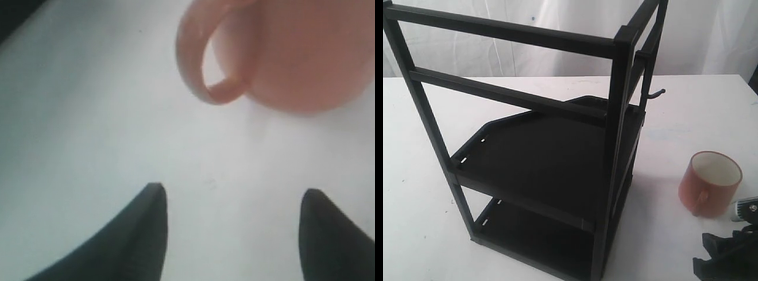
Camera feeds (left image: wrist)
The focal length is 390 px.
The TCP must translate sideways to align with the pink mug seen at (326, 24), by 3 centimeters to the right.
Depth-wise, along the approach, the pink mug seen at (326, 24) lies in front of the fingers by 4 centimeters.
